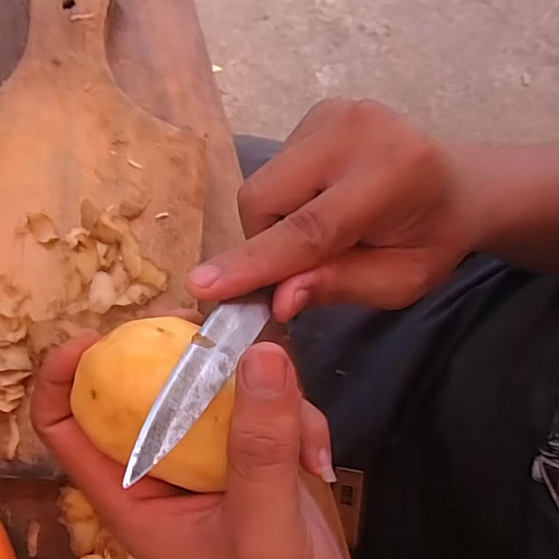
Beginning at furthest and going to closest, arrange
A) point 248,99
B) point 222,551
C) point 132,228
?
point 248,99, point 132,228, point 222,551

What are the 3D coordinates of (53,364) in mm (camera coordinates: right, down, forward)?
(-80, 30, 178)

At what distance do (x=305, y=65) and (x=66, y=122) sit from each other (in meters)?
1.087

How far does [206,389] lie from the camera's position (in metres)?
0.156

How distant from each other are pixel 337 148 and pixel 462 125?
3.934 feet

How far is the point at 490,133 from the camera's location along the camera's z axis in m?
1.296

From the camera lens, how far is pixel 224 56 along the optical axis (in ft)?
4.293

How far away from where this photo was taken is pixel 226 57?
51.42 inches

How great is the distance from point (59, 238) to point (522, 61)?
134.0 cm

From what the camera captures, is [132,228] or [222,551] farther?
[132,228]

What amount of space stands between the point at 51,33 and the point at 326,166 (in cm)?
21.2

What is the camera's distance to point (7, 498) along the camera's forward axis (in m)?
0.242

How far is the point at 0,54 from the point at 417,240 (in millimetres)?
278

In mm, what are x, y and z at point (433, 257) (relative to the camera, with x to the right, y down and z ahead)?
(59, -7, 222)

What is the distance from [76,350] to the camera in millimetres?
174

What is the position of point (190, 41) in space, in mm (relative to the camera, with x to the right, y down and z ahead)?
(-59, -148, 346)

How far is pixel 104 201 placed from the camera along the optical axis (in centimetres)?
28.8

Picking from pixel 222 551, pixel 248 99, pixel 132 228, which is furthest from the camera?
pixel 248 99

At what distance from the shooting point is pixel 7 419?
0.789ft

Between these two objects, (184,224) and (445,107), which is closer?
(184,224)

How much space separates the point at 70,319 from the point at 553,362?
29.8 centimetres

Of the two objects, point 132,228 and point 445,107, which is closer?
point 132,228

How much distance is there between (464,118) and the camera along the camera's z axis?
131.6 centimetres
